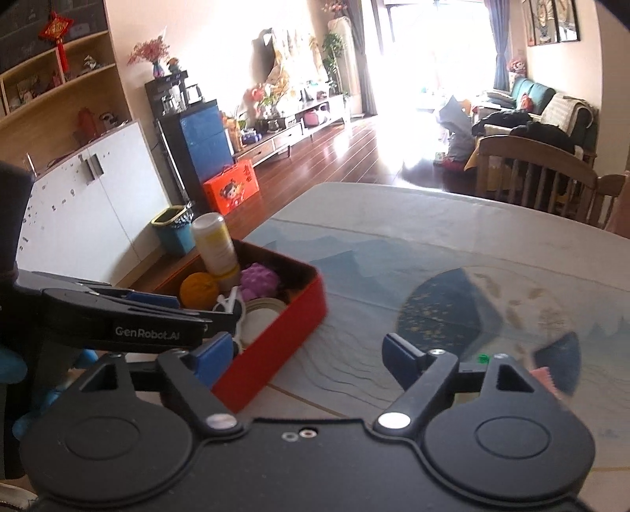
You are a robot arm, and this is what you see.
Operator: Range to pixel (284, 159)? Report lengths in cm. Answer in JSON.
Robot: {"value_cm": 312.8}
Operator: Range to pixel (388, 260)? Report lengths in cm. Answer in JSON.
Robot: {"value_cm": 41.6}
Operator: Range to pixel (182, 301)? Report lengths in cm. Answer in JSON.
Robot: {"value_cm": 36.3}
Operator: Range to pixel (83, 205)? Report lengths in cm. Answer in JSON.
Robot: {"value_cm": 135.0}
Operator: Range to pixel (265, 238)? Report lengths in cm. Answer in JSON.
Robot: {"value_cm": 51.9}
